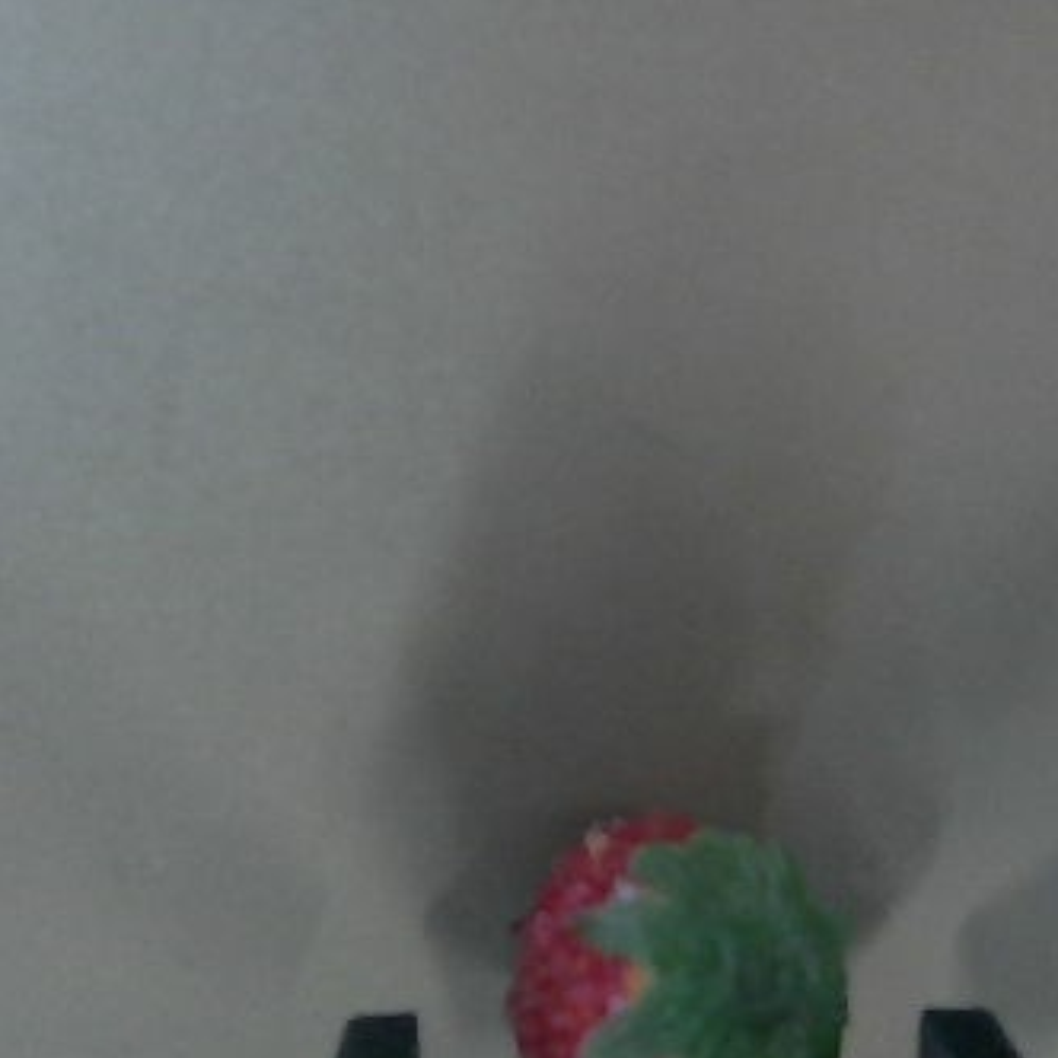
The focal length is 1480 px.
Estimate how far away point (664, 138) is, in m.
0.111
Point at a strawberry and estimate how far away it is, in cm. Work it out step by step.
Location: (683, 989)
Edges: (520, 947), (837, 1053)
Size in pixels = sqrt((837 - 520)^2 + (1053 - 947)^2) = 334 px
Physical size ≈ 3.0 cm
Depth = focal length * physical size / size in pixels = 1480 * 3.0 / 334 = 13.3 cm
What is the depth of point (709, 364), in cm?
12.1
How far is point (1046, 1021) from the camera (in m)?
0.159
